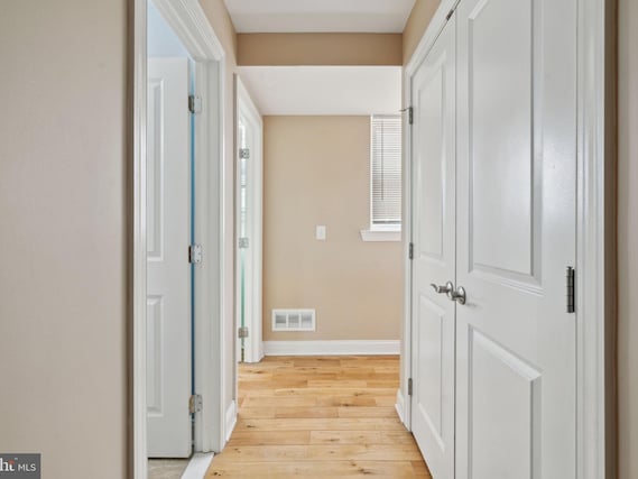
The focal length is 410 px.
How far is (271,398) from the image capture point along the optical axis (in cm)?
273

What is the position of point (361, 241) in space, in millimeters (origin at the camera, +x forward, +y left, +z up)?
(3620, -377, -20)

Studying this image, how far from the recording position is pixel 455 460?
153 centimetres

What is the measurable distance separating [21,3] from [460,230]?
135cm

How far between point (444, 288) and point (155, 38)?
176 centimetres

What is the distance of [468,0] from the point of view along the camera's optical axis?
1430 mm

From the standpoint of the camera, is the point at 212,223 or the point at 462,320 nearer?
the point at 462,320

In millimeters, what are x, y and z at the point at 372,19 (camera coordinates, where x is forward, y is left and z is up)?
(2363, -311, 1267)

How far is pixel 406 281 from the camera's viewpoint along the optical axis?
2352 millimetres

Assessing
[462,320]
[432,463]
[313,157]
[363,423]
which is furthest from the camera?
[313,157]

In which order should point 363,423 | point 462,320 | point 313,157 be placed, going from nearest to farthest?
point 462,320 → point 363,423 → point 313,157

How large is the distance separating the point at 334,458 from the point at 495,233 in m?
1.41

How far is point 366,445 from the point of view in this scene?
6.96 feet

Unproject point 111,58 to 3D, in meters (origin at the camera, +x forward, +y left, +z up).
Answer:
(0.99, 0.50, 0.43)

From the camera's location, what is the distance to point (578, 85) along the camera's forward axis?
82 cm

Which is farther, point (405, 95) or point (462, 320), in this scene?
point (405, 95)

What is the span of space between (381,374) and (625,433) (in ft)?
8.33

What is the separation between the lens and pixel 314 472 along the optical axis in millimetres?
1891

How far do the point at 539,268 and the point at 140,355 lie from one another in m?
1.05

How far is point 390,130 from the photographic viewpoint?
11.9 ft

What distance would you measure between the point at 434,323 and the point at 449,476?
60cm

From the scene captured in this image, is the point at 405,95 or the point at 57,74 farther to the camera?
the point at 405,95

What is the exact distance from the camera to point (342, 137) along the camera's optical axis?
3616 mm
